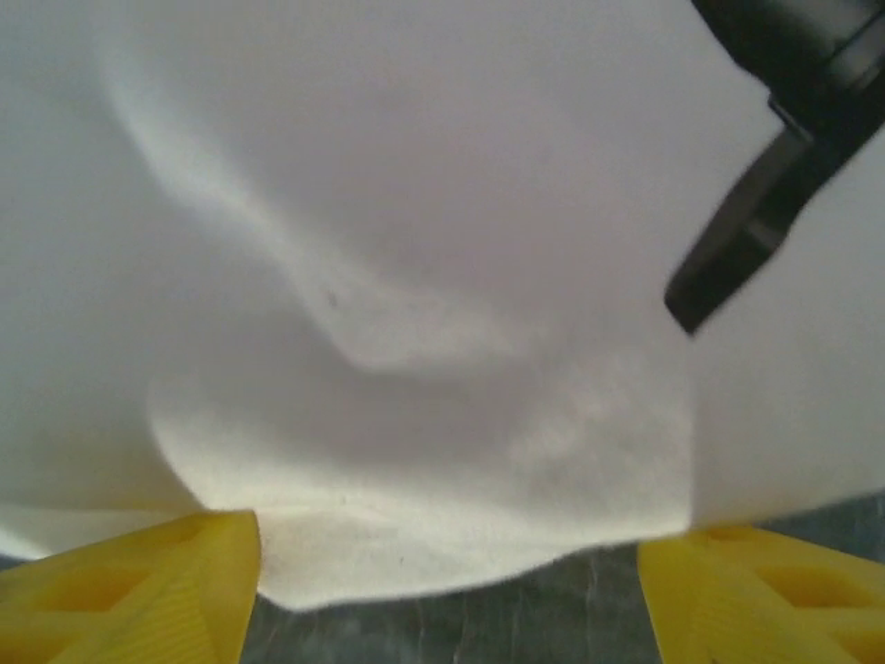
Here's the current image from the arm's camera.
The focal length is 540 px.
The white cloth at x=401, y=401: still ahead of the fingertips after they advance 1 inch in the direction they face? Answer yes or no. No
